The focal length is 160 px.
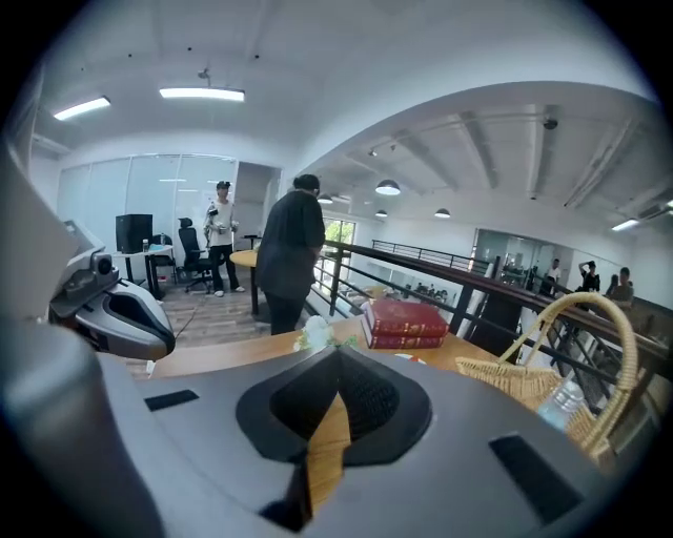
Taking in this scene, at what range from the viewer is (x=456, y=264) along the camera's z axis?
4.605 m

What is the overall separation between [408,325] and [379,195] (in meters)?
6.220

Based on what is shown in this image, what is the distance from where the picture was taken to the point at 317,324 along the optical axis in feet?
1.372

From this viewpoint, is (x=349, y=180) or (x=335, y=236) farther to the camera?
(x=335, y=236)

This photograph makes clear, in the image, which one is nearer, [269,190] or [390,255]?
[390,255]

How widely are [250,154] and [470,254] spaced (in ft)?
21.200

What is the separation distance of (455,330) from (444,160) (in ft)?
14.375

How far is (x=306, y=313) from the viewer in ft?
6.688

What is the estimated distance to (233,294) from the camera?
2.271 metres

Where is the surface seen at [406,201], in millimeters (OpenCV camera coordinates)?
(2586, -2553, 5466)

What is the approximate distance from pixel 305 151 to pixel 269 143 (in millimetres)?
849

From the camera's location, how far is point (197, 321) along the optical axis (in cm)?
146.8

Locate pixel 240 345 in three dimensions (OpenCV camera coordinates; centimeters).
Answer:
(-29.0, 22.8, 40.6)

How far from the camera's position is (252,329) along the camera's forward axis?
1.581 m

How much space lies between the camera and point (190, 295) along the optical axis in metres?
1.935

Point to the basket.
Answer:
(515,378)

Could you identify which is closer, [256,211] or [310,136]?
[310,136]

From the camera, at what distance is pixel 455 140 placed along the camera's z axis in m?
2.320
